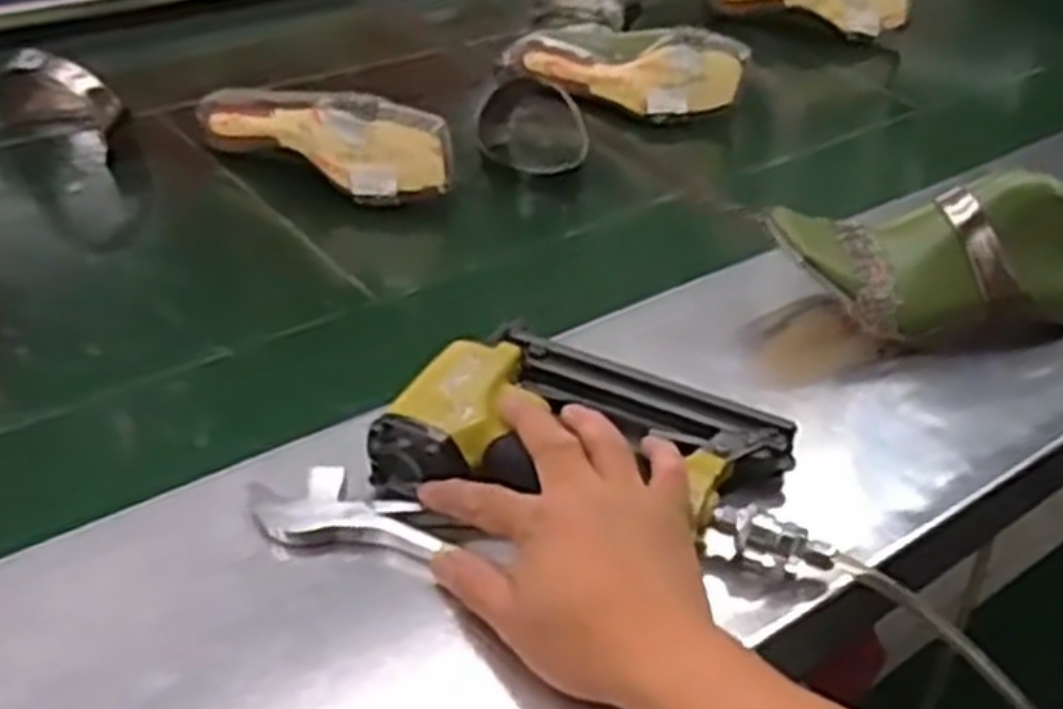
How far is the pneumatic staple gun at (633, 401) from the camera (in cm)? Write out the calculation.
Edges: (369, 468), (832, 551)
Physical span ≈ 24.8 cm
Span in the image = √((832 - 369)² + (551 - 468)²) = 470 px
Focal length ≈ 1110 px
Distance = focal length · physical span / span in the image = 1110 · 24.8 / 470 = 58.6 cm
